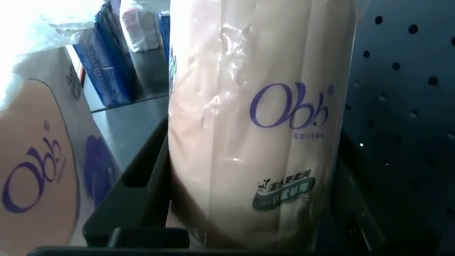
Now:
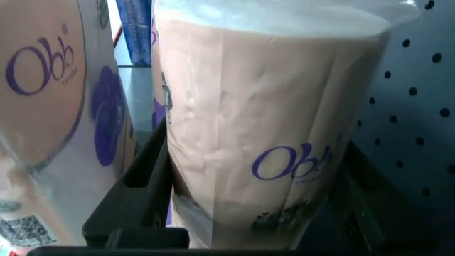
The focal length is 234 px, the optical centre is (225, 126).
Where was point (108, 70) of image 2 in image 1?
[92, 138]
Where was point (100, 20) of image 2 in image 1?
[73, 93]
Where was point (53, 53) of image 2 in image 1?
[43, 157]
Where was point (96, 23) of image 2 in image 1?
[70, 97]
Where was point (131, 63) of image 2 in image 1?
[103, 106]
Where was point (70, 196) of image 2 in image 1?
out of view
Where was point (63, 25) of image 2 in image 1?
[45, 123]
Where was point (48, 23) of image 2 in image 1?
[31, 130]
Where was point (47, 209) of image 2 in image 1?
out of view
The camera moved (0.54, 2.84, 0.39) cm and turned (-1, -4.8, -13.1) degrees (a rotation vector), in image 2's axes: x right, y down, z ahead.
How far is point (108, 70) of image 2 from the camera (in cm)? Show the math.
Same point in image 1: (92, 138)
Lens distortion: small
Without the rotation = (92, 138) rotated by (1, 4.8, 13.1) degrees = (118, 107)
Parallax in y = 107 − 70 = 37 px
Pixels from centre = 107 − 126 = -19 px
Depth = (focal length × move down − pixels from centre × move ahead) ÷ parallax = (234 × 2.84 − (-19) × 0.39) ÷ 37 = (664.56 − (-7.41)) ÷ 37 = 671.97 ÷ 37 = 18.2 cm
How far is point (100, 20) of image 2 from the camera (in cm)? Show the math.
Same point in image 1: (73, 93)
Lens distortion: small
Without the rotation = (73, 93) rotated by (1, 4.8, 13.1) degrees = (110, 60)
Parallax in y = 60 − 20 = 40 px
Pixels from centre = 60 − 126 = -66 px
Depth = (focal length × move down − pixels from centre × move ahead) ÷ parallax = (234 × 2.84 − (-66) × 0.39) ÷ 40 = (664.56 − (-25.74)) ÷ 40 = 690.3 ÷ 40 = 17.3 cm
